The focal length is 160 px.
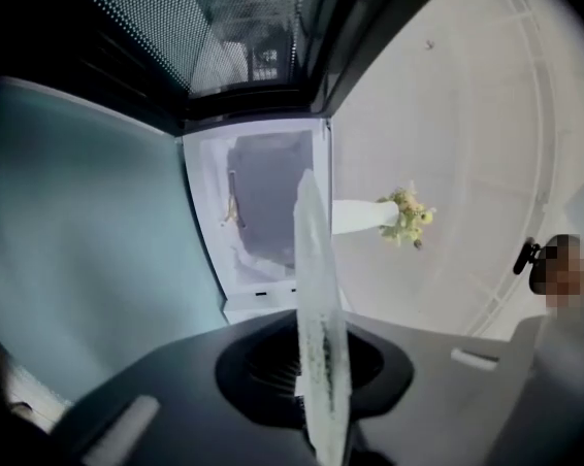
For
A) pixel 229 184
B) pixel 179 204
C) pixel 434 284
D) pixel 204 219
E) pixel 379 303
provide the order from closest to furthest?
pixel 179 204 → pixel 204 219 → pixel 229 184 → pixel 434 284 → pixel 379 303

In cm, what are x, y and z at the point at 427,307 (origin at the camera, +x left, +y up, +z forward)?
(-258.0, -146.1, 218.8)

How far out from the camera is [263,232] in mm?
532

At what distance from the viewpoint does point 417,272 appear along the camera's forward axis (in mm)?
2449

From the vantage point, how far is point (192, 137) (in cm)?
19.7

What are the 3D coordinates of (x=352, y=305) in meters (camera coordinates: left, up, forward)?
(-1.288, -1.589, 3.037)

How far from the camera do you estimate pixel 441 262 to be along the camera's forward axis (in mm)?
1950

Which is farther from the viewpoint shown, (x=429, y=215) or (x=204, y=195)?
(x=429, y=215)

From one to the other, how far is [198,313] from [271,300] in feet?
0.48

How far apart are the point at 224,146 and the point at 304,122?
0.568ft

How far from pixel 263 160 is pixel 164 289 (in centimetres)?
41.0

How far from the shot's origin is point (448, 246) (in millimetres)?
1812

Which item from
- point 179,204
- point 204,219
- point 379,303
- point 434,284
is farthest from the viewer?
point 379,303

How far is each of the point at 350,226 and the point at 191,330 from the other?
412mm

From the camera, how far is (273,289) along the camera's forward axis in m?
0.33

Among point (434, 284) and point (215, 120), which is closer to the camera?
point (215, 120)

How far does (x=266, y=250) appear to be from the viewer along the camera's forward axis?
17.49 inches

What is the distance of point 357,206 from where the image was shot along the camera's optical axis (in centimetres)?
38.3

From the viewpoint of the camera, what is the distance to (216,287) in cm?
32.1

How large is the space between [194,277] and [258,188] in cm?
32.5

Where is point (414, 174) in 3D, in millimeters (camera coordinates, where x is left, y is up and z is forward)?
(-2219, 1085, 2267)

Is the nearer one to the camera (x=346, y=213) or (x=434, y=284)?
(x=346, y=213)

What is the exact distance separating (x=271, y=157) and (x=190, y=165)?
0.28 metres
